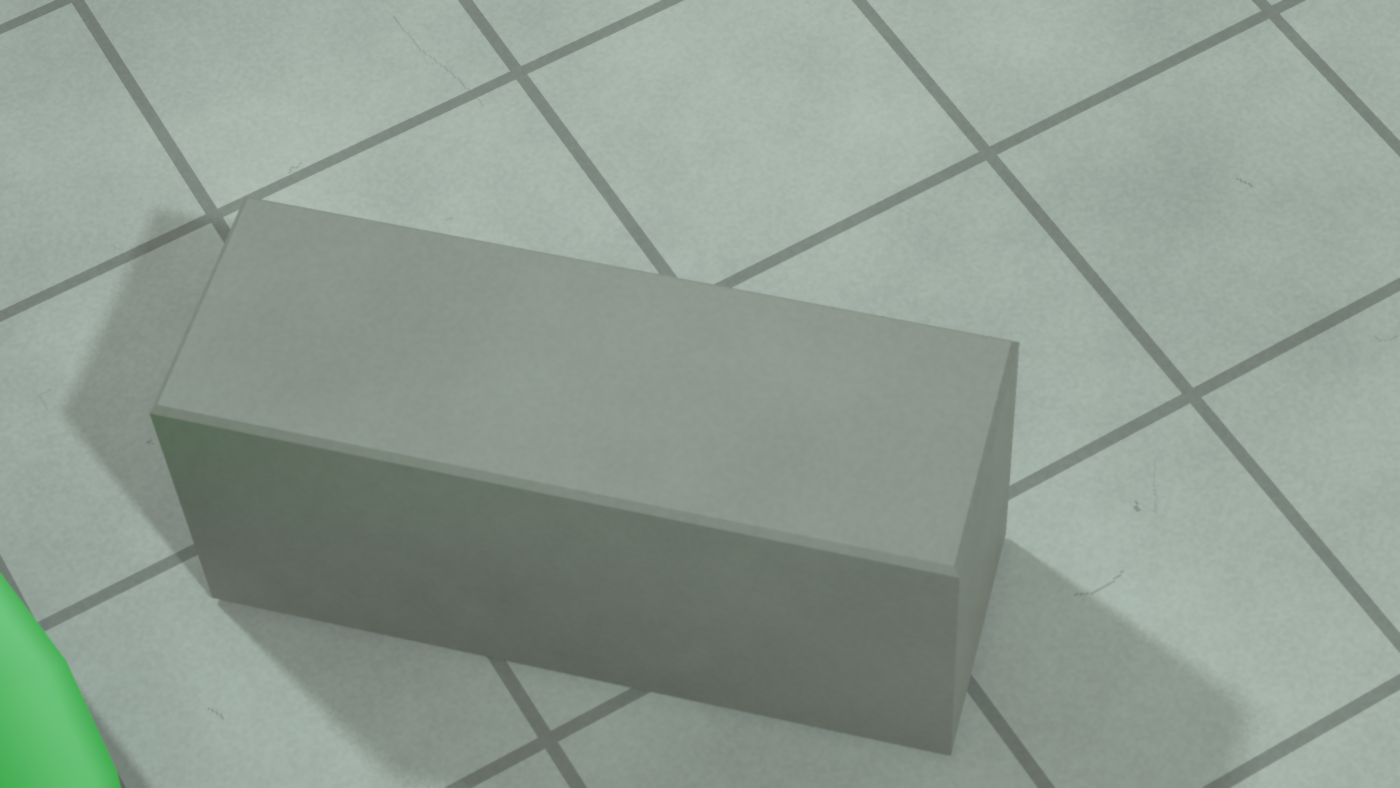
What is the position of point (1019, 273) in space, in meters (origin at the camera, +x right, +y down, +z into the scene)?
(0.043, -0.016, 0.410)

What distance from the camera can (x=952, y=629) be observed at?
344mm

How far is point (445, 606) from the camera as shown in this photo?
37.2 cm

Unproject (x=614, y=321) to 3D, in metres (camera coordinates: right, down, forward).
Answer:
(-0.010, -0.008, 0.356)

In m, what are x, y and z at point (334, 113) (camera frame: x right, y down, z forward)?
(-0.051, -0.039, 0.432)

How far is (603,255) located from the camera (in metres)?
0.415

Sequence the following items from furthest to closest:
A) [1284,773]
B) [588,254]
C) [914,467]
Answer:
1. [588,254]
2. [1284,773]
3. [914,467]

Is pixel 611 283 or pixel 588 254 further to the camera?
pixel 588 254

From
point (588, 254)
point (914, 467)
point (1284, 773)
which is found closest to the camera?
point (914, 467)

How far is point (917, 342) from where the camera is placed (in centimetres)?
35.2

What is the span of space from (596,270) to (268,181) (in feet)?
0.270

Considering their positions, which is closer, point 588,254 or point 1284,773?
point 1284,773

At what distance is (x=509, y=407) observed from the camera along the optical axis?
34.9cm

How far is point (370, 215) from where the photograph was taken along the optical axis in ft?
1.381

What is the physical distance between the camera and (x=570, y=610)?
36.4 centimetres

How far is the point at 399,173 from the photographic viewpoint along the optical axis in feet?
1.394

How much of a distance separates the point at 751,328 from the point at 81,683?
9.7cm

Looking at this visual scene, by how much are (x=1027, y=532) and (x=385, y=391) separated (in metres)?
0.087

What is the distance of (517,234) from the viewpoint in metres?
0.418

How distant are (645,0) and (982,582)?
0.117 m

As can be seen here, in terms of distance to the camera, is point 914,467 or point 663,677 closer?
point 914,467
